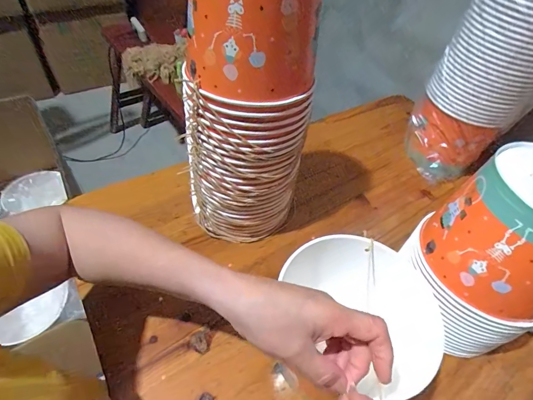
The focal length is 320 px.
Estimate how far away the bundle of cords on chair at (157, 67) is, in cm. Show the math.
Edge pixels: (122, 64), (184, 59)
Physical size ≈ 24.7 cm
Size in pixels = √((184 - 122)² + (64 - 59)²) = 62 px
Depth = focal length · physical size / size in pixels = 320 · 24.7 / 62 = 127.5 cm
